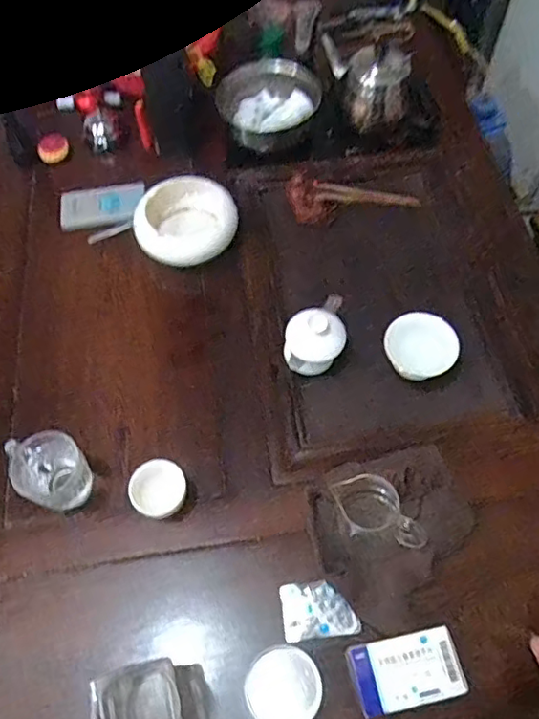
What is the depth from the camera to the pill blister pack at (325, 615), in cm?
63.1
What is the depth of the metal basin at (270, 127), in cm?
97.7
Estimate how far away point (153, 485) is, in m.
0.653
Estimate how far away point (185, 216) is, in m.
0.845
